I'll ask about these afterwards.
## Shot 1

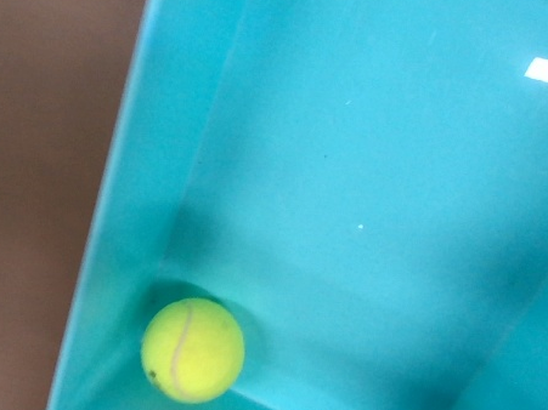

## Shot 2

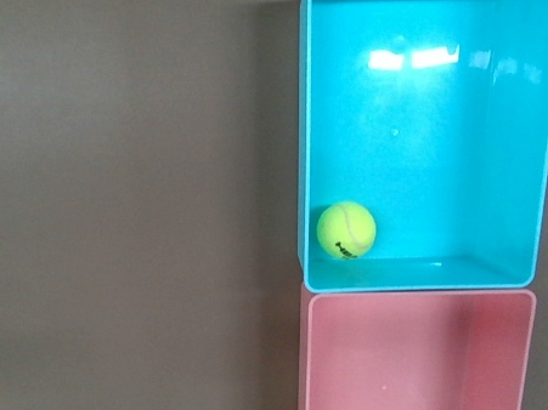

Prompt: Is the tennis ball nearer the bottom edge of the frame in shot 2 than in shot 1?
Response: no

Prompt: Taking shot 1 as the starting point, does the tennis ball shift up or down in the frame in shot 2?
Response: up

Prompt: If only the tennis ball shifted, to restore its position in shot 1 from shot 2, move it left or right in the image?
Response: left

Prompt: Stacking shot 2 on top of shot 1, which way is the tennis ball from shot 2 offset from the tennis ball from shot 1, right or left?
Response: right

